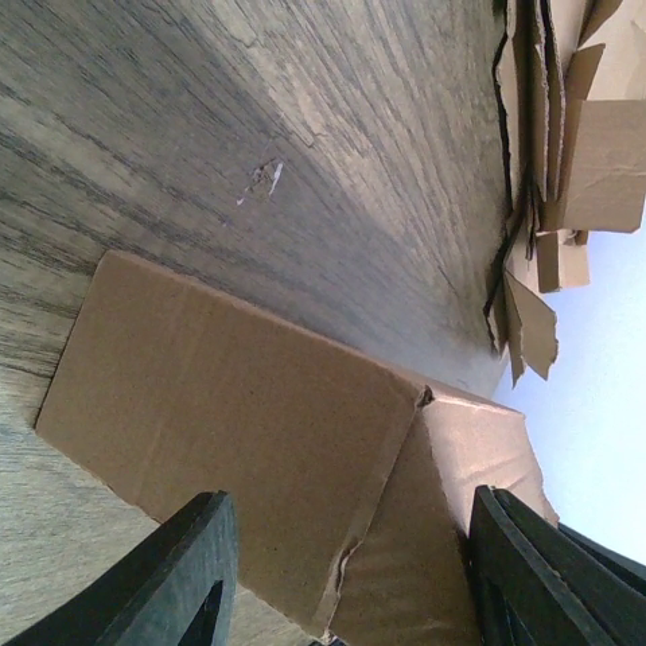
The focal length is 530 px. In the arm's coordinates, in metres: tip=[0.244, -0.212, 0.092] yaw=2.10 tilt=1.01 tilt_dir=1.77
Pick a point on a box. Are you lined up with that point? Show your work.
Box: at (351, 460)
Spot straight below the gripper: (353, 519)
Error right in the picture ≈ 0.007 m
Error up in the picture ≈ 0.005 m
Picture right, in the arm's axes = (cos(yaw), sin(yaw)) = (cos(2.10), sin(2.10)) = (-0.505, 0.863)
Picture up, in the arm's axes = (-sin(yaw), cos(yaw)) = (-0.863, -0.505)
Move = error right × picture right + error up × picture up = 0.007 × (-0.505, 0.863) + 0.005 × (-0.863, -0.505) = (-0.008, 0.004) m
Goal = tip + move = (0.244, -0.212) + (-0.008, 0.004) = (0.236, -0.208) m
Length of the move = √((-0.008)² + 0.004²) = 0.009 m
Lined up (within 0.02 m)? 0.009 < 0.02, so yes
